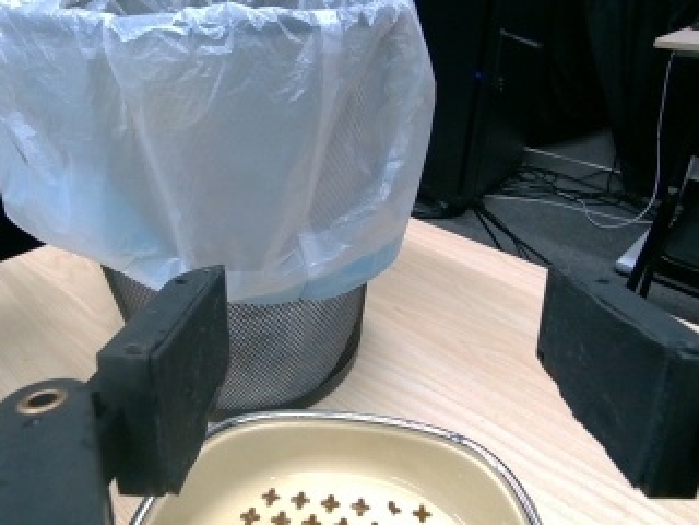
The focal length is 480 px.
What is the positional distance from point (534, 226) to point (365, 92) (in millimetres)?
1860

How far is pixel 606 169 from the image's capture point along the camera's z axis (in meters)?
2.20

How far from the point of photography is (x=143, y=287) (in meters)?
0.29

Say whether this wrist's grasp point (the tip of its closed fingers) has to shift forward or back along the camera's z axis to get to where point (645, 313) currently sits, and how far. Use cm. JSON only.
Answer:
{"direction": "back", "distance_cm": 3.8}

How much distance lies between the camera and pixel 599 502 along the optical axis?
30.7 cm

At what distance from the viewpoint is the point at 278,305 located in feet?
0.98

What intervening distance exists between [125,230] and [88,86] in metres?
0.07

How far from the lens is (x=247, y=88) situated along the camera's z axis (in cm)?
19.4

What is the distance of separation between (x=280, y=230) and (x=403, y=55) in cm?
11.5

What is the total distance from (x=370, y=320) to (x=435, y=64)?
143.4 centimetres

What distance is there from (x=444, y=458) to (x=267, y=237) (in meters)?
0.13

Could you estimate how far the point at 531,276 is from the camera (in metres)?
0.52

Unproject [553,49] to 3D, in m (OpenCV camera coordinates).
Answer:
(0.877, -0.915, 2.039)

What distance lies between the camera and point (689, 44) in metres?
1.22

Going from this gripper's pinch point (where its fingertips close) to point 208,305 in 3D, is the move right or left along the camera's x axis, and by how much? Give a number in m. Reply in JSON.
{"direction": "left", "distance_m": 0.032}

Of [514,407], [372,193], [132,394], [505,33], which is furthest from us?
[505,33]

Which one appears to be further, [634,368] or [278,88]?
[278,88]

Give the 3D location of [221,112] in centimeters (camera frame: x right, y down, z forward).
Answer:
(-5.3, -6.2, 19.5)

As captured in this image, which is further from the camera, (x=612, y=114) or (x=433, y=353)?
(x=612, y=114)

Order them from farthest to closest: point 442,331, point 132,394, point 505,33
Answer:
point 505,33 → point 442,331 → point 132,394

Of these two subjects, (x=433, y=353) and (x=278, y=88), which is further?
(x=433, y=353)

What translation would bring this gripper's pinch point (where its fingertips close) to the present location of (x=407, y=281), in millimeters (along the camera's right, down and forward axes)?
(54, 13, 395)

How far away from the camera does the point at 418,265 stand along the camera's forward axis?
1.743 ft

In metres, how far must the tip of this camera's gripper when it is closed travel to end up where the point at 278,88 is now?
0.12

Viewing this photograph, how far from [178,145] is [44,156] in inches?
2.68

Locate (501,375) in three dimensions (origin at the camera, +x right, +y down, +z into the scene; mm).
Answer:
(126, 94, 397)

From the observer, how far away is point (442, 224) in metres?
1.93
